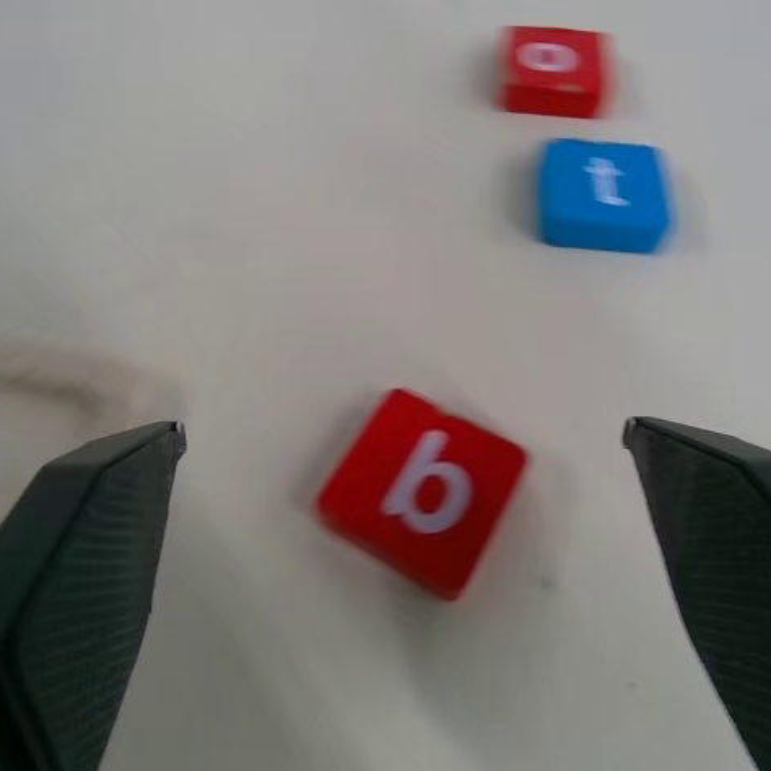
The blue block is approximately 1.3 in in width.
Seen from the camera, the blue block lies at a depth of 6.3 in.
